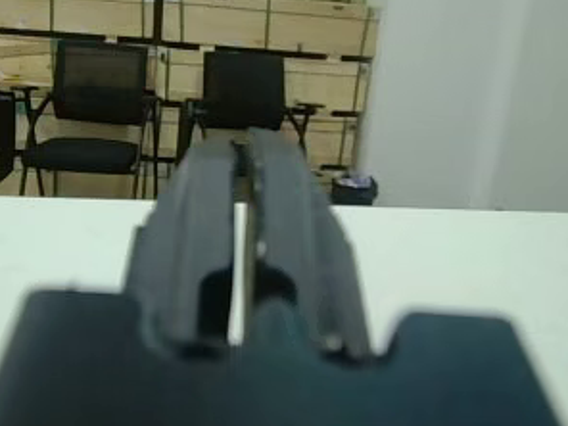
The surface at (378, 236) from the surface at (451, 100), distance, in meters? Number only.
2.57
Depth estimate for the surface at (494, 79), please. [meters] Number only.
2.99
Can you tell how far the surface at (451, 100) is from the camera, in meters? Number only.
2.99
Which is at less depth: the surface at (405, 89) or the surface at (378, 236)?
surface at (378, 236)
